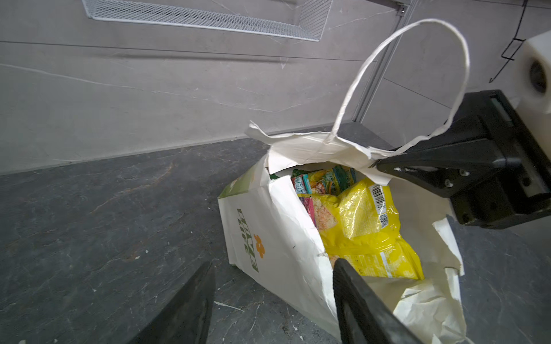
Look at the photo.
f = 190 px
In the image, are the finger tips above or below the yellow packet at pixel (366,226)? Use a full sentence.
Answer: In the image, the finger tips are below the yellow packet at pixel (366,226).
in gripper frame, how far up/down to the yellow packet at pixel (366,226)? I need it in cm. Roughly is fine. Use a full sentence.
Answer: The TCP, moving up or down in gripper coordinates to center on the yellow packet at pixel (366,226), needs to go 8 centimetres down.
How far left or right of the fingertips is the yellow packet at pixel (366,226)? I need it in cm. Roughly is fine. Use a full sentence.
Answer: For the fingers to line up with the yellow packet at pixel (366,226), the hand should shift 11 centimetres right.
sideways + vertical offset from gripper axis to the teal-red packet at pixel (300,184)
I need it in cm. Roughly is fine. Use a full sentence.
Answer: The sideways and vertical offset from the gripper's axis to the teal-red packet at pixel (300,184) is 4 centimetres right and 7 centimetres down.
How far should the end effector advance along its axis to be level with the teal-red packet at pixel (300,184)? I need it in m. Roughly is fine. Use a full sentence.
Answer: Counting only the direction the gripper points, the teal-red packet at pixel (300,184) is ahead of the jaw tips by 0.18 metres.
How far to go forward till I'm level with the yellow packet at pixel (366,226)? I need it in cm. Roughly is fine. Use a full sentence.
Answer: Depth-wise, along the approach, the yellow packet at pixel (366,226) lies in front of the fingers by 11 centimetres.
